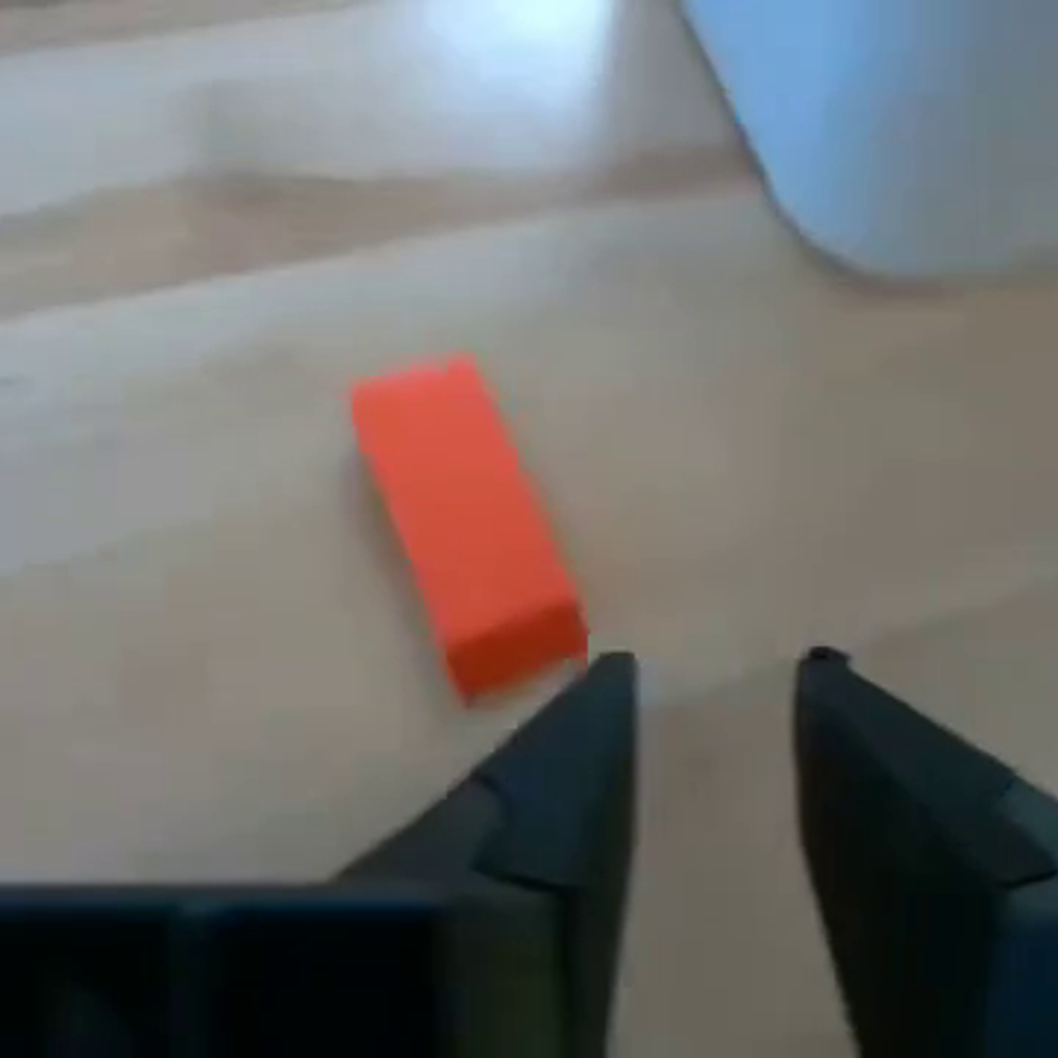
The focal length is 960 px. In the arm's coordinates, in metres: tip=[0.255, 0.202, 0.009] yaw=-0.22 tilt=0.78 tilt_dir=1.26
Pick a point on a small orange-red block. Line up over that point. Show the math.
Small orange-red block: at (465, 524)
Going straight down, the gripper lands at: (700, 745)
Offset right in the image ≈ -0.033 m
Offset up in the image ≈ 0.029 m
Image right, in the arm's axes = (cos(yaw), sin(yaw)) = (cos(-0.22), sin(-0.22)) = (0.976, -0.218)
Image up, in the arm's axes = (-sin(yaw), cos(yaw)) = (0.218, 0.976)
Move = offset right · image right + offset up · image up = -0.033 · (0.976, -0.218) + 0.029 · (0.218, 0.976) = (-0.026, 0.035) m
New position = tip + move = (0.255, 0.202) + (-0.026, 0.035) = (0.229, 0.237) m
Distance to move = √((-0.026)² + 0.035²) = 0.044 m
Already lined up (within 0.02 m)? 0.044 ≥ 0.02, so no
